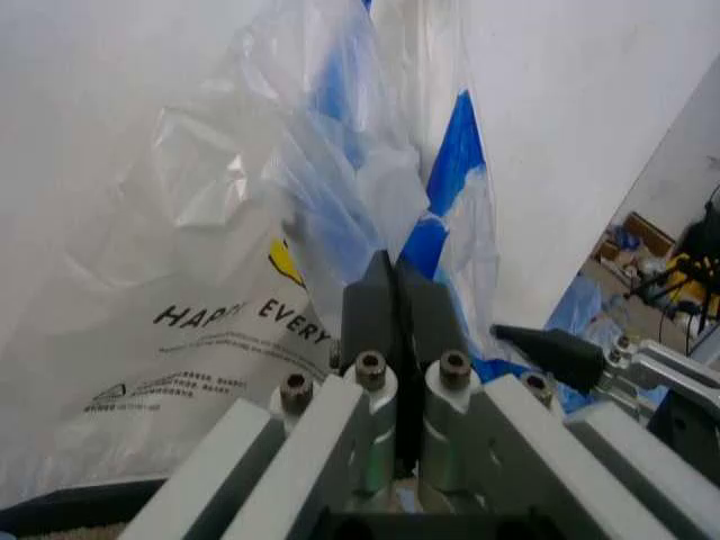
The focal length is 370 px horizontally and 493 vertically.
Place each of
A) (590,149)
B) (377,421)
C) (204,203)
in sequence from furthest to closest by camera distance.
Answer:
1. (590,149)
2. (204,203)
3. (377,421)

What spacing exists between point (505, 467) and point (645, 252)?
388.6cm

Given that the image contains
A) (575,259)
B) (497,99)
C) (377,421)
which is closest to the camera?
(377,421)

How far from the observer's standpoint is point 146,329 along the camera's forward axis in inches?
13.12

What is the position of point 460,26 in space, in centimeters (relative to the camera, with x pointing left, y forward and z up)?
(-9.6, 32.5, 16.8)

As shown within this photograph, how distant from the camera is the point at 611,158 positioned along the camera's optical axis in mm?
521

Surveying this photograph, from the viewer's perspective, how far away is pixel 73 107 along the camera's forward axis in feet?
0.809

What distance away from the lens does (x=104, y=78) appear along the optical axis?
247 millimetres

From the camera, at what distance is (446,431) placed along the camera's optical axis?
3.35 inches

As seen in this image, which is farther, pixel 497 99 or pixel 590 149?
pixel 590 149

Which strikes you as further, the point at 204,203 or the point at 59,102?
the point at 204,203

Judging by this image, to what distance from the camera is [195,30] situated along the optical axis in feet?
0.842

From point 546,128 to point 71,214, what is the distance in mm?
494

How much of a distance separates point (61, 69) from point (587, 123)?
21.80 inches

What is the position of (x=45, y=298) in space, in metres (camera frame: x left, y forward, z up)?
(0.252, 0.291, -0.016)

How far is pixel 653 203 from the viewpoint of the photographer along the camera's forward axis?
2.970m

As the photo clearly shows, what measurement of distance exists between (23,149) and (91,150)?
0.039 meters

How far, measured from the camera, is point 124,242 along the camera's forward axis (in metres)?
0.297

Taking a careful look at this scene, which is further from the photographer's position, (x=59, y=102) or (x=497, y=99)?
(x=497, y=99)

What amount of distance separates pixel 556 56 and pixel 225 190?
14.65 inches

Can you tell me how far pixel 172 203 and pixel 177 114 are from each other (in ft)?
0.185

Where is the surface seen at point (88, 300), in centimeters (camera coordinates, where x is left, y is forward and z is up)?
(22.8, 30.5, -1.8)

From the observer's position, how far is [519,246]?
52.0cm
